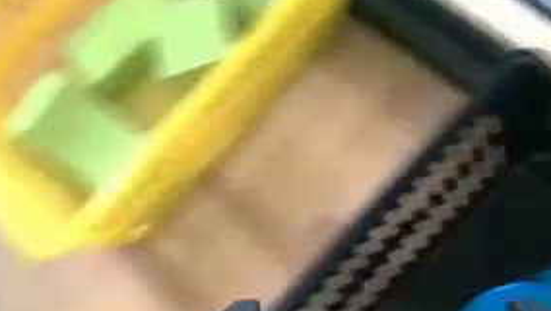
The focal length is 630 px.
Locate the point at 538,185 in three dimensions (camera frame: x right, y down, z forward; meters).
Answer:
(0.095, 0.011, 0.220)

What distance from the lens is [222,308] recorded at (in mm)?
244

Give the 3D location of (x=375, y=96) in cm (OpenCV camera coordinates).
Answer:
(4.1, -2.3, 25.5)

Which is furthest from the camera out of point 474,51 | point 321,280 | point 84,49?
point 84,49

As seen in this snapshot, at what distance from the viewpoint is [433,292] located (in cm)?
22.0

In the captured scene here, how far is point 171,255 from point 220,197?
0.031 m

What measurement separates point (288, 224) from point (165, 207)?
0.163 ft

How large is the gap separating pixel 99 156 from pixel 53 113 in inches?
0.96

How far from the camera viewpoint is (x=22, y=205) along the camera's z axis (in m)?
0.221

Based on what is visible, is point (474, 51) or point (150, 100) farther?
point (150, 100)

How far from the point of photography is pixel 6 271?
0.276 meters

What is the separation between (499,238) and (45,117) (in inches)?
7.14

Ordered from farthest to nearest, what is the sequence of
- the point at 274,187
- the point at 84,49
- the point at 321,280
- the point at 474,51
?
the point at 84,49 → the point at 274,187 → the point at 474,51 → the point at 321,280

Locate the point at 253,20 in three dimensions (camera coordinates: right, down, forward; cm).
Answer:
(-0.8, -5.3, 25.9)

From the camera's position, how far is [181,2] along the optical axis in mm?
256

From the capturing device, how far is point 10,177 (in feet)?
0.763

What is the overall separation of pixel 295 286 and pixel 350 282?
21 mm

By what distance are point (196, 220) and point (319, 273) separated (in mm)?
87

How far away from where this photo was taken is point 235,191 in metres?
0.259

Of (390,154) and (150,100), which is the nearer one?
(390,154)

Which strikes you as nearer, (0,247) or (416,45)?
(416,45)

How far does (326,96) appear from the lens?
0.261 m

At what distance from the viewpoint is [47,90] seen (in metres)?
0.260
